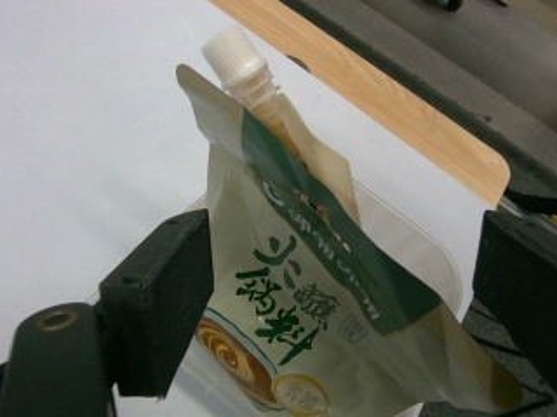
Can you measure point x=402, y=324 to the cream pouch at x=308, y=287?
2.0 in.

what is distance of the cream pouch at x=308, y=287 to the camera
5.9 in.

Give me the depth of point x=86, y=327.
2.5 in.

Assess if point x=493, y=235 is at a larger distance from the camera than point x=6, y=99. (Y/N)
N.

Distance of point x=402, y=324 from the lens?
4.2 in.

